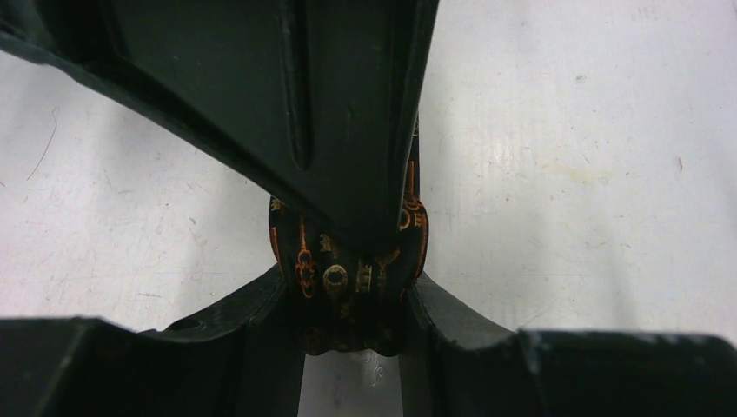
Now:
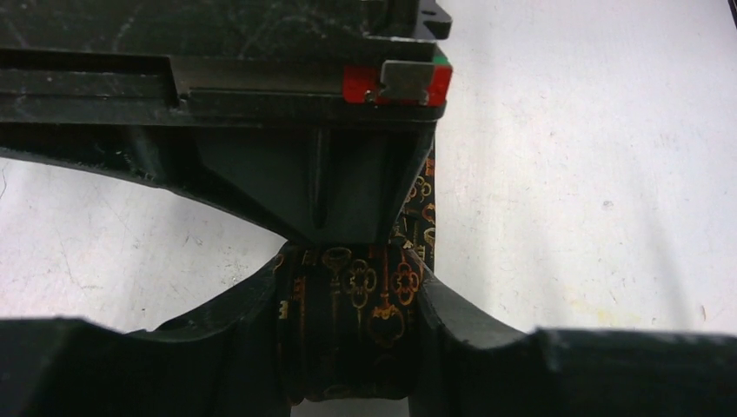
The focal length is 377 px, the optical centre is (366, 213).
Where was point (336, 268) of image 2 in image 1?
moved
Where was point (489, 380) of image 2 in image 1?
on the gripper
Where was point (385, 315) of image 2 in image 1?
moved
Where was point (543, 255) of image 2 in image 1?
[515, 129]
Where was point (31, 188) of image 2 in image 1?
[75, 124]
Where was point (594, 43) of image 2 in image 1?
out of view
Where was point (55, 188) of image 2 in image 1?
[92, 122]
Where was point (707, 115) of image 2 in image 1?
out of view
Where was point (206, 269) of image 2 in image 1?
[215, 169]
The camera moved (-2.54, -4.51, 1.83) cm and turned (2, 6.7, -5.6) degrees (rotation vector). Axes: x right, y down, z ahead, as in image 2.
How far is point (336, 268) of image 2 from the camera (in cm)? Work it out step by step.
Match in image 1: it moved, so can't triangulate
Depth: about 11.4 cm
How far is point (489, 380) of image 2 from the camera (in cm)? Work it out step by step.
Match in image 1: it moves with the camera, so can't triangulate
Depth: about 4.4 cm
